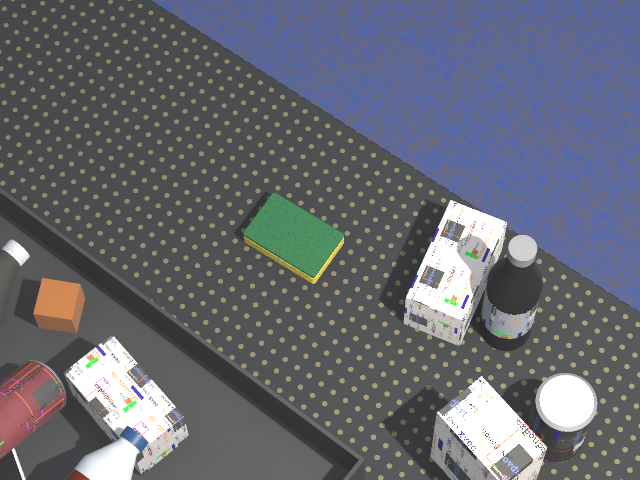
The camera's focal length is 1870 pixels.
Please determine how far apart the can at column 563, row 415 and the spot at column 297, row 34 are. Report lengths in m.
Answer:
Roughly 1.55 m.
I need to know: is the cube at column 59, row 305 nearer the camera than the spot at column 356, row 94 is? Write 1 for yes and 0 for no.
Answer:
1
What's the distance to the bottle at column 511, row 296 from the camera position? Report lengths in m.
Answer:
Roughly 2.01 m.
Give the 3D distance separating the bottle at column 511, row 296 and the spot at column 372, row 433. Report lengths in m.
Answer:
Roughly 0.24 m.
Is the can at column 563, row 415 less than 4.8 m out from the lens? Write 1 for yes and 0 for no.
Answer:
1
